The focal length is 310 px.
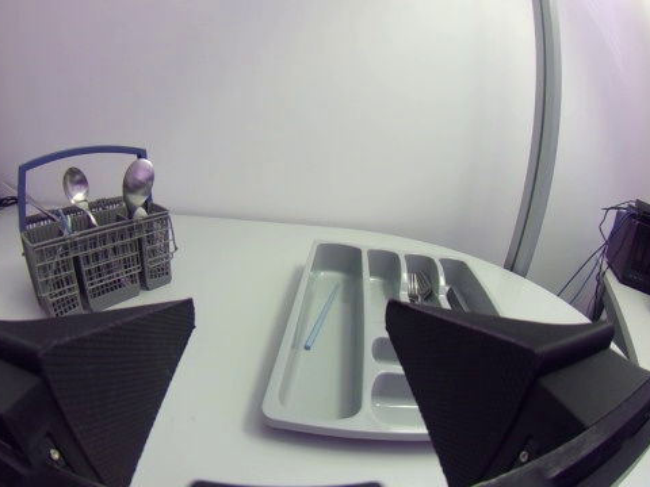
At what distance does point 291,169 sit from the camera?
0.772 m

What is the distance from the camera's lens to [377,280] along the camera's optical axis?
535mm

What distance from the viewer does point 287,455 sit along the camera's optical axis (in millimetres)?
214

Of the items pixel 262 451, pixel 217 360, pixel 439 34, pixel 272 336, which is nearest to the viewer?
pixel 262 451

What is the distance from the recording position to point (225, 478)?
0.592ft

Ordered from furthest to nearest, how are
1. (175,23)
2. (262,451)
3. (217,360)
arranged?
1. (175,23)
2. (217,360)
3. (262,451)

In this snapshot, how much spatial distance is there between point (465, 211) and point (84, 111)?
1181mm

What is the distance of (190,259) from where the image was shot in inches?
20.99

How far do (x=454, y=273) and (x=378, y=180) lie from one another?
367mm

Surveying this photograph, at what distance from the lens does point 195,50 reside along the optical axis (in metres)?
0.629

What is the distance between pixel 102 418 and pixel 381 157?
0.807 metres

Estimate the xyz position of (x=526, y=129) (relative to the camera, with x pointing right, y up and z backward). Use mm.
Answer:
(649, 346, -775)

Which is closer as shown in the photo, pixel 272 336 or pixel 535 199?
pixel 272 336

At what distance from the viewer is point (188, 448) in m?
0.198

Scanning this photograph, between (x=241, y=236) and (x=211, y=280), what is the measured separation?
0.702 ft

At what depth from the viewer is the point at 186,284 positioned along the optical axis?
44.8 cm

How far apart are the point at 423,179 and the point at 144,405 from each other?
843mm

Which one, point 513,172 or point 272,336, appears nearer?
point 272,336

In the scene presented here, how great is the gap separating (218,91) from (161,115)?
0.171m

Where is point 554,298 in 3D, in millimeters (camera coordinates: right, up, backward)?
(501, -124, -524)

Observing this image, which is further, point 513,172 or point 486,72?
point 513,172

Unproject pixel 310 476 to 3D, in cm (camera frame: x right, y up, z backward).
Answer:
(-0.6, -18.8, -19.5)

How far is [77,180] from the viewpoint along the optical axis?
32.9 cm
